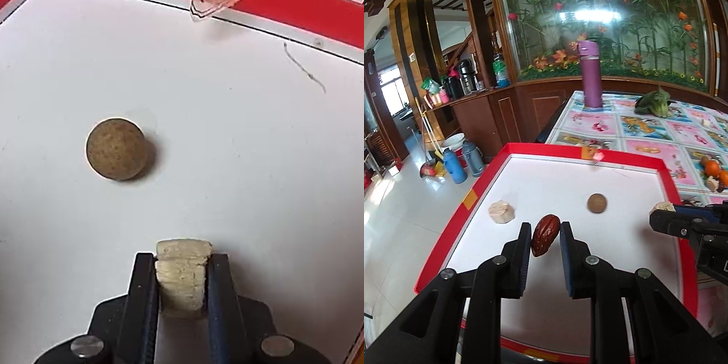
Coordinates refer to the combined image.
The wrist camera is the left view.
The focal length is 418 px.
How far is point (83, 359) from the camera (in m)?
0.07
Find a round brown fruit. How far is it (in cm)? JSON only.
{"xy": [119, 149], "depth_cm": 14.3}
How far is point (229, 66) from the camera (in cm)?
18.0
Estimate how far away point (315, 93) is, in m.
0.16
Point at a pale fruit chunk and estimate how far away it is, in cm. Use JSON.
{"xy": [183, 276], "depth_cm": 11.3}
